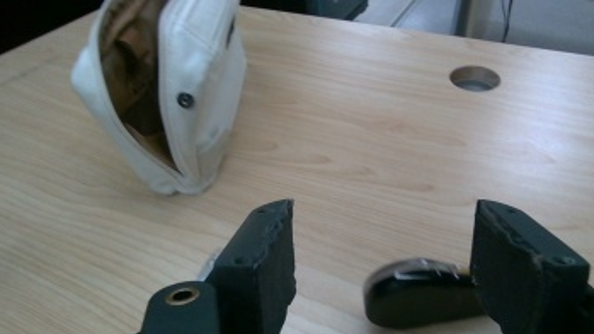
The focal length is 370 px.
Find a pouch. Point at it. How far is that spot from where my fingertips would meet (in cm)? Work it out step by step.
Where the fingertips would meet: at (382, 225), depth ~ 11.2 cm
Pouch: at (130, 91), depth ~ 24.1 cm
Ahead = object depth - fingertip depth = 24.1 - 11.2 = 12.9 cm
Right of the fingertips ~ -15.5 cm
Down from the fingertips ~ -8.1 cm
Distance = sqrt(ahead**2 + right**2 + down**2) = sqrt(12.9**2 + (-15.5)**2 + (-8.1)**2) = 21.7 cm
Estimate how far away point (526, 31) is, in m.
1.77
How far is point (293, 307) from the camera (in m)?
0.22
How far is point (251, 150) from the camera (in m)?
0.31
